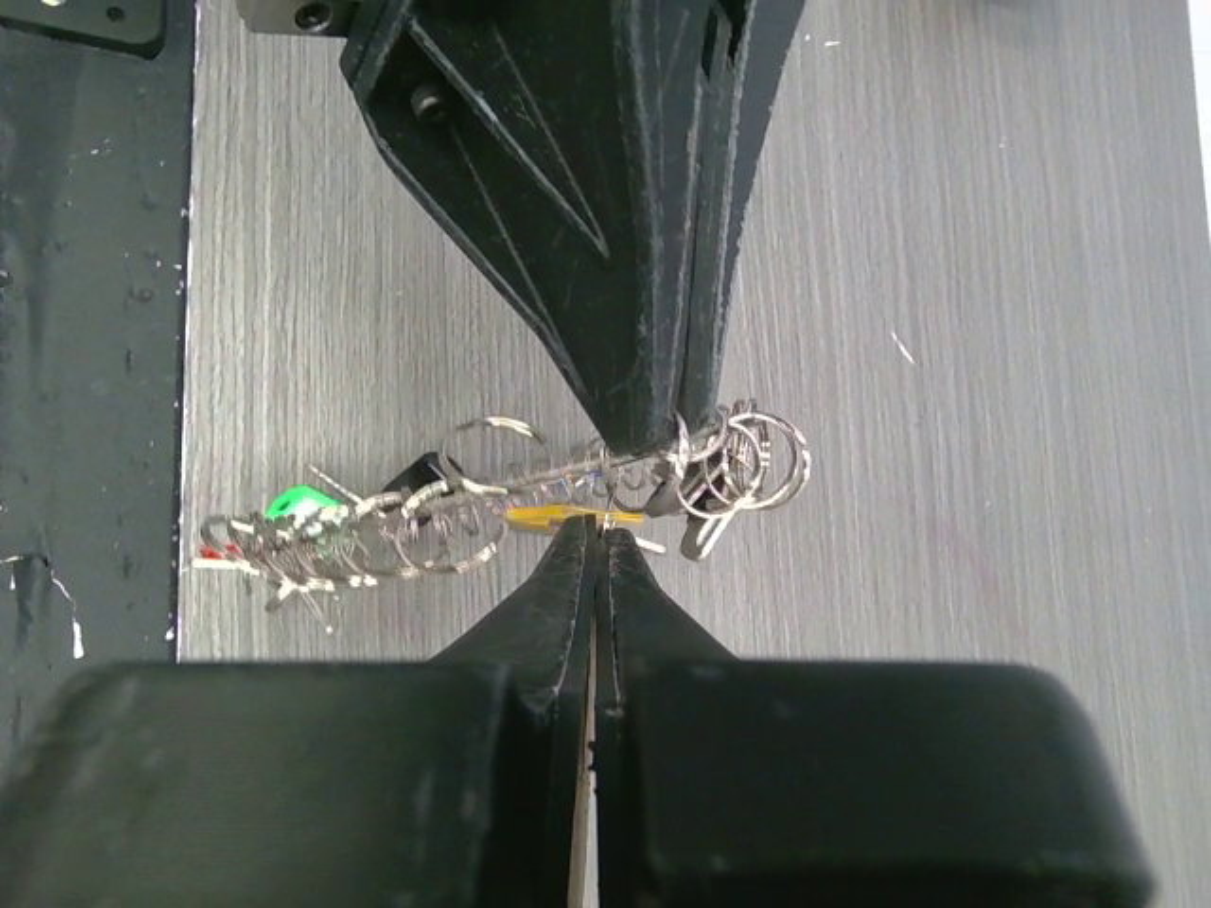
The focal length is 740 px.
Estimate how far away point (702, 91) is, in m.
0.11
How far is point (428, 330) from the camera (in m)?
0.33
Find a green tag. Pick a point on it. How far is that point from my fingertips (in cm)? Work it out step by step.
Where the fingertips would meet: at (594, 542), depth ≈ 14.9 cm
Green tag: at (296, 502), depth ≈ 29.1 cm
Ahead = object depth - fingertip depth = 29.1 - 14.9 = 14.2 cm
Right of the fingertips ≈ -12.0 cm
Down from the fingertips ≈ 0.1 cm
Straight-line distance = √(ahead² + right² + down²) = √(14.2² + (-12.0)² + 0.1²) = 18.6 cm
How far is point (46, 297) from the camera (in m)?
0.27
